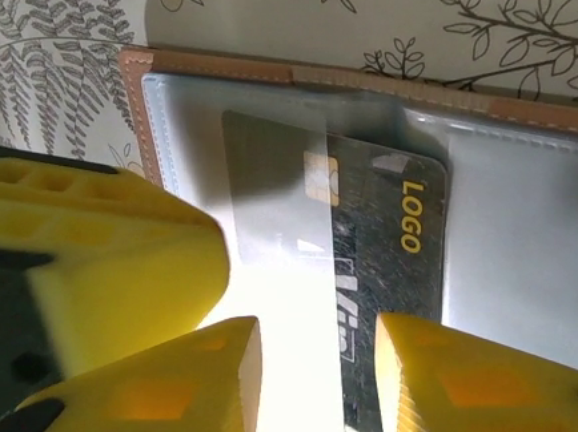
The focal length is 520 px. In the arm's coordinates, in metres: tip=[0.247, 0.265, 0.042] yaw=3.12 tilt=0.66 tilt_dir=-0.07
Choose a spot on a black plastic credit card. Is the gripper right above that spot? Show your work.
Black plastic credit card: pixel (396, 249)
Spot straight below the gripper: (390, 268)
Error right in the image ~ 0.001 m
Error up in the image ~ 0.006 m
Image right, in the arm's axes = (cos(yaw), sin(yaw)) = (cos(3.12), sin(3.12)) = (-1.000, 0.022)
Image up, in the arm's axes = (-sin(yaw), cos(yaw)) = (-0.022, -1.000)
Move = error right * image right + error up * image up = 0.001 * (-1.000, 0.022) + 0.006 * (-0.022, -1.000) = (-0.001, -0.006) m
Target = tip + move = (0.247, 0.265) + (-0.001, -0.006) = (0.246, 0.259) m
Length of the move = sqrt((-0.001)**2 + (-0.006)**2) = 0.006 m
Lined up (within 0.02 m)? 0.006 < 0.02, so yes
